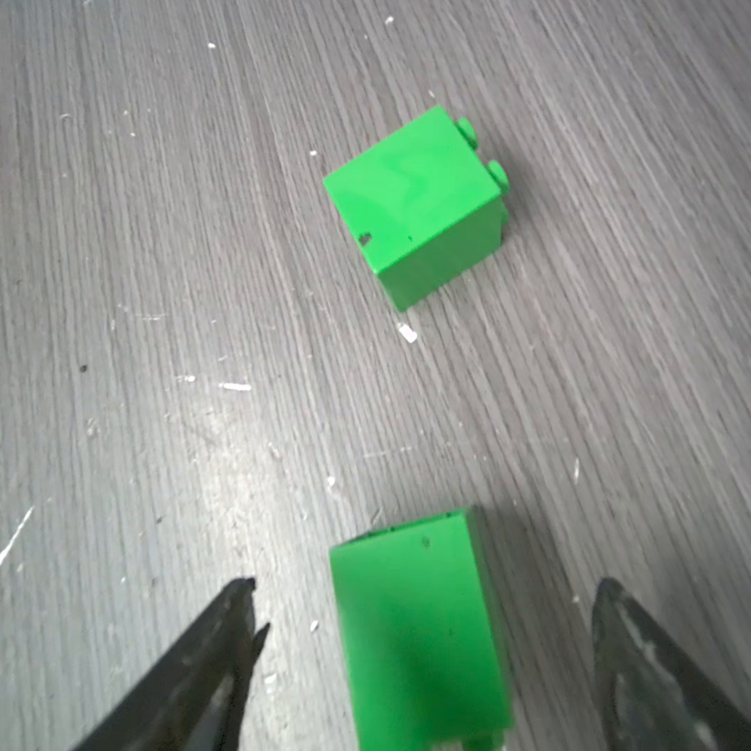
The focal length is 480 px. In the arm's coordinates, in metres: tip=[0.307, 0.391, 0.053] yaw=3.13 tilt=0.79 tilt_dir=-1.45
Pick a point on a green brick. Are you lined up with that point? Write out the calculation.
Green brick: pixel (421, 635)
Where the gripper would land if lowered straight down: (436, 596)
Gap right in the image ~ -0.003 m
Gap up in the image ~ -0.008 m
Image right, in the arm's axes = (cos(yaw), sin(yaw)) = (cos(3.13), sin(3.13)) = (-1.000, 0.012)
Image up, in the arm's axes = (-sin(yaw), cos(yaw)) = (-0.012, -1.000)
Move = gap right * image right + gap up * image up = -0.003 * (-1.000, 0.012) + (-0.008) * (-0.012, -1.000) = (0.003, 0.008) m
Target = tip + move = (0.307, 0.391) + (0.003, 0.008) = (0.310, 0.399) m
Length of the move = sqrt(0.003**2 + 0.008**2) = 0.009 m
Lined up (within 0.02 m)? 0.009 < 0.02, so yes
